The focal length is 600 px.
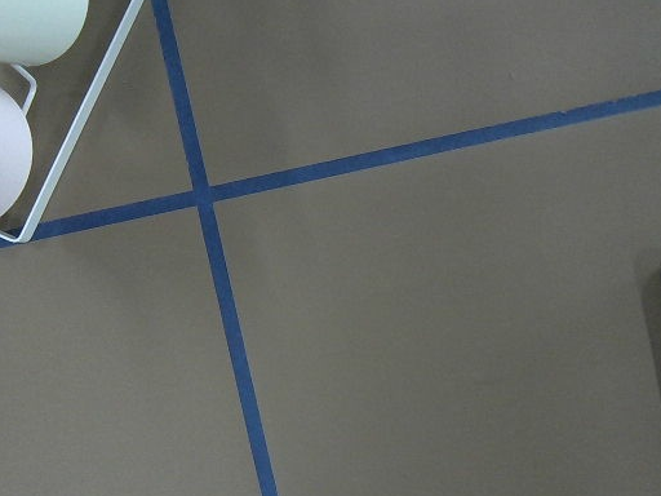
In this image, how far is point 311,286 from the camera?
0.375 m

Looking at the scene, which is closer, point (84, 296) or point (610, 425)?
point (84, 296)

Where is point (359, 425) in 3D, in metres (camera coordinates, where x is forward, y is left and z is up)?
(0.376, -0.018, -0.112)

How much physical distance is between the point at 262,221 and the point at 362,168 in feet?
0.231

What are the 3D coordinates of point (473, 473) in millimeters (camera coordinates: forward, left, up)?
(382, -90, -143)

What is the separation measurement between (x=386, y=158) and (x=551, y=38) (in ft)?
0.426

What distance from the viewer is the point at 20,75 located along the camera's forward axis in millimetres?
358

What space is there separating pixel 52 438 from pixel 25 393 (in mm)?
32

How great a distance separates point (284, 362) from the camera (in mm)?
373

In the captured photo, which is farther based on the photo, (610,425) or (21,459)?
(610,425)

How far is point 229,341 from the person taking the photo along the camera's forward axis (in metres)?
0.370

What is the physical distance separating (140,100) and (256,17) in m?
0.088

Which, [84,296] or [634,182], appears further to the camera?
[634,182]

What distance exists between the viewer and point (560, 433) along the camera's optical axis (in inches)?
15.21

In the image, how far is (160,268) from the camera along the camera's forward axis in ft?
1.204

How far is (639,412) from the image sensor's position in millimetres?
390

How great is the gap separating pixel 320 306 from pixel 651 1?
28.7 cm

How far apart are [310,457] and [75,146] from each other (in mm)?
241

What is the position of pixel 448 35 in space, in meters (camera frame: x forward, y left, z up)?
(0.382, -0.074, 0.133)

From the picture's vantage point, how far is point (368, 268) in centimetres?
37.7

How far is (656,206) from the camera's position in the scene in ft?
1.285
